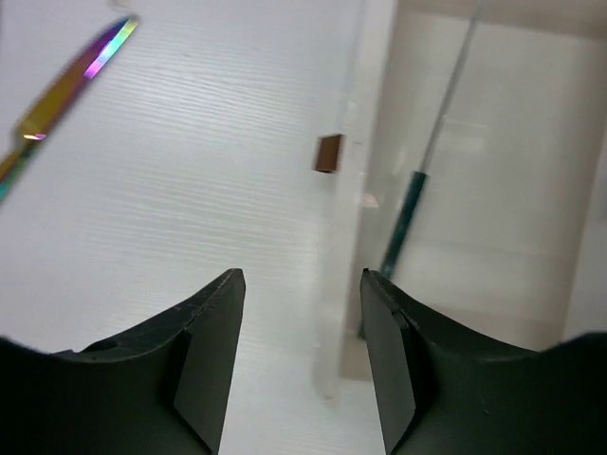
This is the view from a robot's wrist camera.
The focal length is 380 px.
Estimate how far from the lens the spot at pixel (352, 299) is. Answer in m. That's 0.261 m.
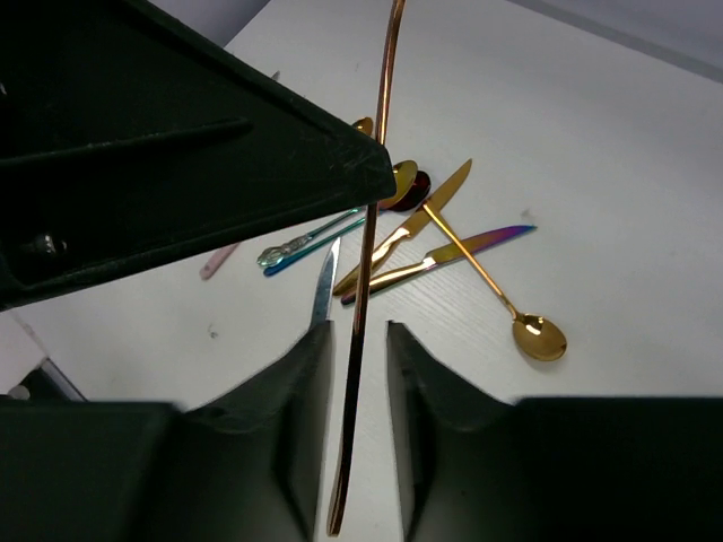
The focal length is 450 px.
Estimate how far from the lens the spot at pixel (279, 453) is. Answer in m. That's 0.069 m.
